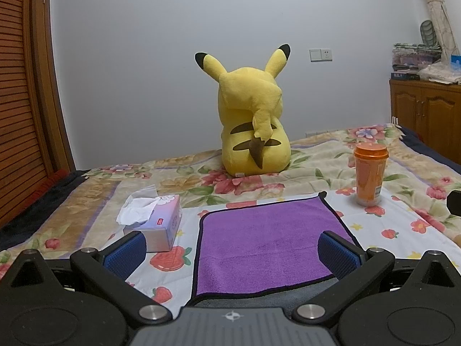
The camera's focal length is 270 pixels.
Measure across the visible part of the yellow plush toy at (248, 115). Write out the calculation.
True span ~ 36.2 cm
Endpoints: (244, 67), (254, 174)
Span in pixels = sqrt((254 - 244)**2 + (174 - 67)**2) = 107 px
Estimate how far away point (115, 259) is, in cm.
10.6
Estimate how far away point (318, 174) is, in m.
0.83
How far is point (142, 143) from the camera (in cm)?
190.1
